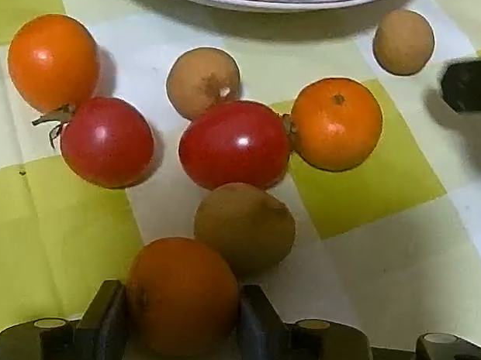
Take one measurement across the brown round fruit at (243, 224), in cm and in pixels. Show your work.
Real span ≈ 2.9 cm
Endpoints: (209, 193), (282, 260)
Apparent span = √((282 − 209)² + (260 − 193)²) = 99 px
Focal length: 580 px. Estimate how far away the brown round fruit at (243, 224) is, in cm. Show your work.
Depth = focal length × real span / apparent span = 580 × 2.9 / 99 = 17.0 cm
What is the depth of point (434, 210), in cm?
19.4
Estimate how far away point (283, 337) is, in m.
0.11
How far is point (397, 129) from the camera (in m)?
0.21
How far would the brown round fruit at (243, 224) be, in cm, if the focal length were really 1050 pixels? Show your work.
Depth = focal length × real span / apparent span = 1050 × 2.9 / 99 = 30.8 cm
